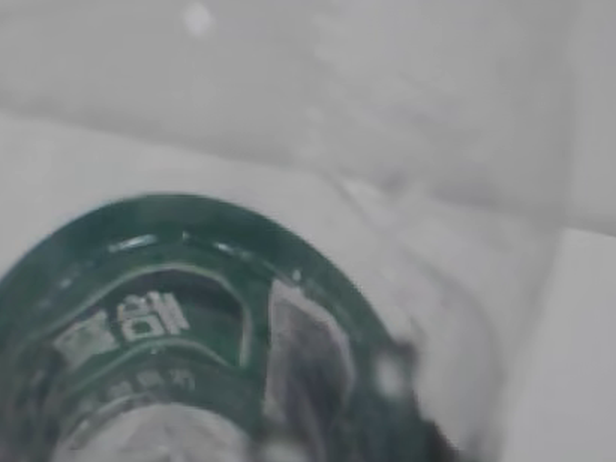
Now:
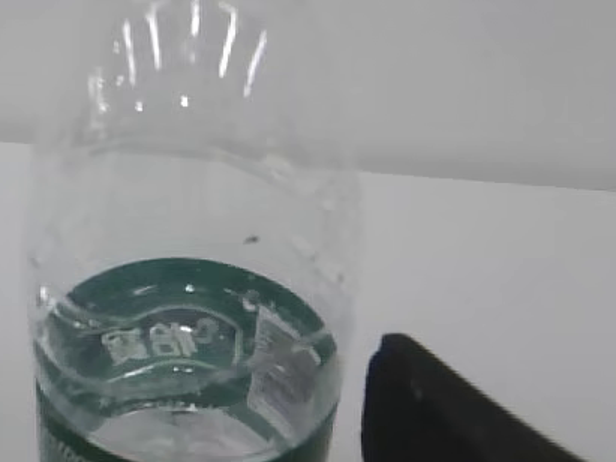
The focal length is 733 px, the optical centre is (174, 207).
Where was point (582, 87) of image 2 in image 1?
[574, 151]
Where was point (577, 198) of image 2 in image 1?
[557, 237]
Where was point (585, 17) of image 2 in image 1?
[584, 99]
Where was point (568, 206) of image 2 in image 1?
[550, 243]
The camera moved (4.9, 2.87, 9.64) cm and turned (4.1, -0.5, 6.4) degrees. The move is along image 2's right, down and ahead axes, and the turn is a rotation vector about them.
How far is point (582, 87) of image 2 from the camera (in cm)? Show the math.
Match in image 1: (574, 151)
Lens distortion: small
Without the rotation = (574, 151) rotated by (-4.1, 0.5, -6.4) degrees = (574, 159)
Disparity in y = 159 - 87 = 72 px
Pixels from centre = 159 - 207 = -48 px
Depth = (focal length · move down - pixels from centre · move ahead) / disparity = (733 · 2.87 - (-48) · 9.64) / 72 = (2103.71 - (-462.72)) / 72 = 2566.43 / 72 = 35.6 cm
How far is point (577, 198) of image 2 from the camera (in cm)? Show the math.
Match in image 1: (557, 237)
Lens distortion: small
Without the rotation = (557, 237) rotated by (-4.1, 0.5, -6.4) degrees = (570, 246)
Disparity in y = 246 - 198 = 48 px
Pixels from centre = 246 - 207 = 39 px
Depth = (focal length · move down - pixels from centre · move ahead) / disparity = (733 · 2.87 - 39 · 9.64) / 48 = (2103.71 - 375.96) / 48 = 1727.75 / 48 = 36.0 cm
